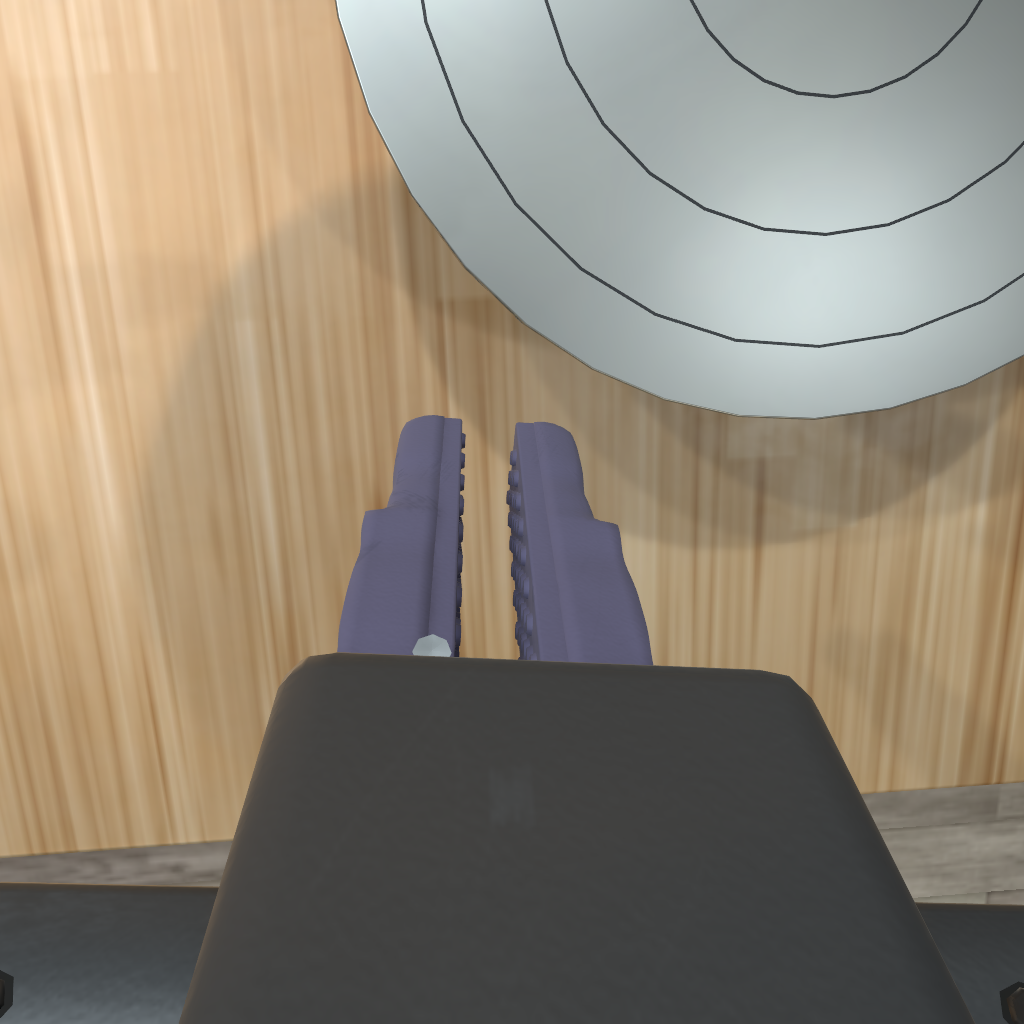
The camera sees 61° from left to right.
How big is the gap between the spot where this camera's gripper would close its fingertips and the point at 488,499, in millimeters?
244

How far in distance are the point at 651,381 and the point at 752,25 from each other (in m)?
0.11

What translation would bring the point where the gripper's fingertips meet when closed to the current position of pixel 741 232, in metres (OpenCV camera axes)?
(0.077, -0.078, 0.107)

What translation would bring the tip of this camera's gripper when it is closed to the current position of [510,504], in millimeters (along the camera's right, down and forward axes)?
(5, 9, -11)

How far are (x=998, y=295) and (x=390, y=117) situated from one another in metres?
0.20

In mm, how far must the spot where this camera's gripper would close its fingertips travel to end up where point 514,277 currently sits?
123

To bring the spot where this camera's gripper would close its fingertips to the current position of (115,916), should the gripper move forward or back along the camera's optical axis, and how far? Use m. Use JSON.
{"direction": "back", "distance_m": 0.110}

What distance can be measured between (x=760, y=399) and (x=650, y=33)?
116mm

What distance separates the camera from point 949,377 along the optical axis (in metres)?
0.29

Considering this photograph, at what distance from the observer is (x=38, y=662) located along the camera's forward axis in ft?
1.37

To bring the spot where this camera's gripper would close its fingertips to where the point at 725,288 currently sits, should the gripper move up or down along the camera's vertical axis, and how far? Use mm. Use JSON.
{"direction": "up", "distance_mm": 61}

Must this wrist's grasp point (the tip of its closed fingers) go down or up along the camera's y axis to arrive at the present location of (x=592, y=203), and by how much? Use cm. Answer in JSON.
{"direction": "up", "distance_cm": 8.5}

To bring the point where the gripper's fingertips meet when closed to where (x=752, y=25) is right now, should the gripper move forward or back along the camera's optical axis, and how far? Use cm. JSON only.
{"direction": "forward", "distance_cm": 9.1}

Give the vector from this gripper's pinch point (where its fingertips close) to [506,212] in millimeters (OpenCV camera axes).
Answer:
(3, -82, 100)

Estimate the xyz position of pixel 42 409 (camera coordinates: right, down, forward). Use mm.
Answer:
(-208, -45, 387)

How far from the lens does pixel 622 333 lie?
28.1 centimetres

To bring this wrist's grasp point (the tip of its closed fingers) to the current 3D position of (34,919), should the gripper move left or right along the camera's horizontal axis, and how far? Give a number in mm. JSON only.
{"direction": "left", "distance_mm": 26}

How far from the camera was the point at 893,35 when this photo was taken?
0.861 feet

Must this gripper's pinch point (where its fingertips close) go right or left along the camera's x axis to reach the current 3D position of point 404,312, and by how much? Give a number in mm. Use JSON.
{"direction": "left", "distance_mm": 43}

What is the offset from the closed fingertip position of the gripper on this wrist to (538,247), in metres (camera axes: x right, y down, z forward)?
(0.013, -0.072, 0.103)
